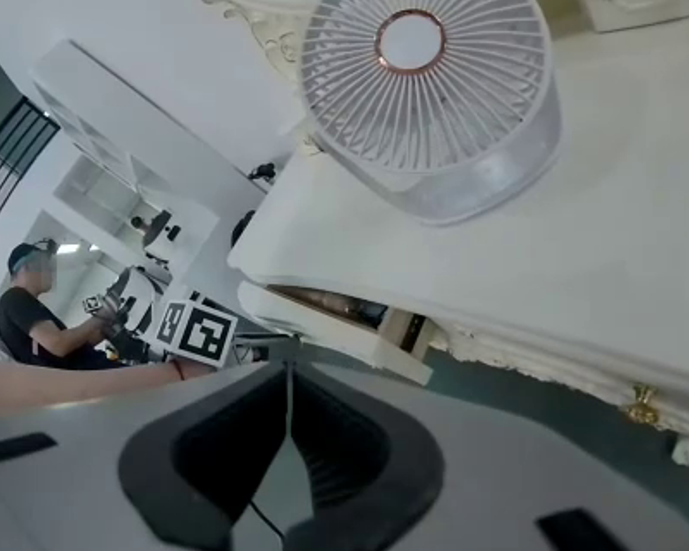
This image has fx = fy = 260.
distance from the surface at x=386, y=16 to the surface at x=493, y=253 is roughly 0.162 m
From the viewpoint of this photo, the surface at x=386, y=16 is 0.106 m away.
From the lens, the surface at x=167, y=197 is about 1.392 m away.
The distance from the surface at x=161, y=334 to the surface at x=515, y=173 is 0.391 m.
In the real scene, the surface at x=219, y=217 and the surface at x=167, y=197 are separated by 0.682 m, point to point.
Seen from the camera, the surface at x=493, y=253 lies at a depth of 0.171 m.
